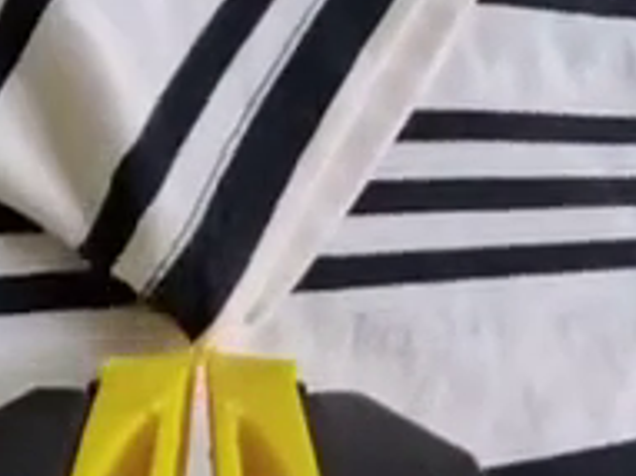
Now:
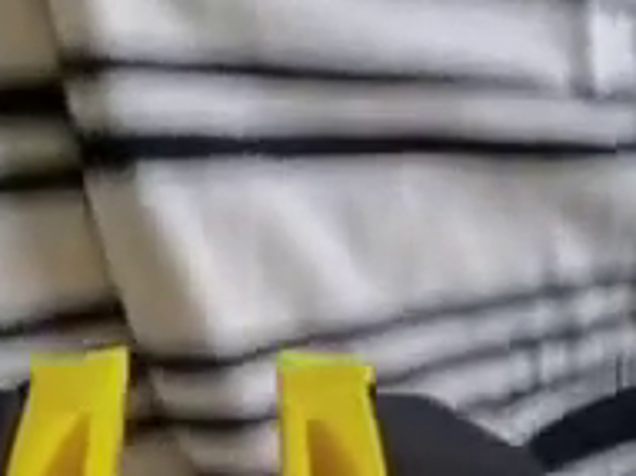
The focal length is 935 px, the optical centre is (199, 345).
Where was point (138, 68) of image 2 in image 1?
out of view
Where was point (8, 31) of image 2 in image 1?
out of view
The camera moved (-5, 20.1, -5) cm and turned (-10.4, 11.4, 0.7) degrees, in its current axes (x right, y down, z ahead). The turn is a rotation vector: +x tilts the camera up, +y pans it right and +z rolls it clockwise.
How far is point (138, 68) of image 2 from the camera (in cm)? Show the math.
Match in image 1: out of view, so can't triangulate
Depth by eye ~ 21.6 cm
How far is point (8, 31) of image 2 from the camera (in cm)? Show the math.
Match in image 1: out of view, so can't triangulate
Depth by eye ~ 20.8 cm
